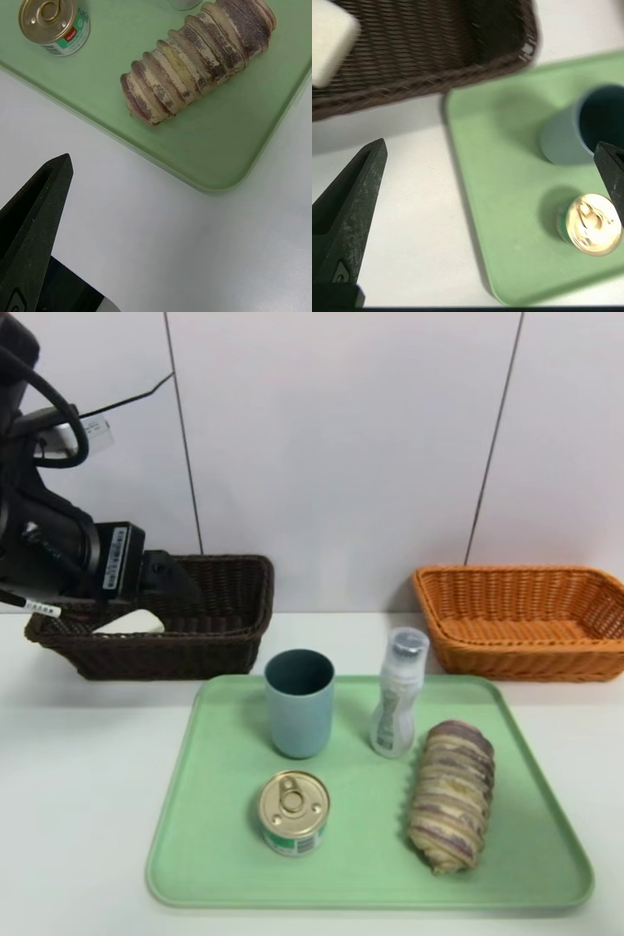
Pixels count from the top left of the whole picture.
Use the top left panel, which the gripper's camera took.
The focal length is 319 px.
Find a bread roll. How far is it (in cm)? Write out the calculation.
Pixel: (195, 61)
Edges: (177, 29), (218, 86)
Apparent size = √((218 − 177)² + (86 − 29)²) = 70 px
Physical size ≈ 6.2 cm
Distance = focal length × physical size ÷ apparent size = 319 × 6.2 ÷ 70 = 28.3 cm
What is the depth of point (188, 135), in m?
0.311
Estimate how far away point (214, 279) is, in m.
0.296
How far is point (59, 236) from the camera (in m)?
0.336
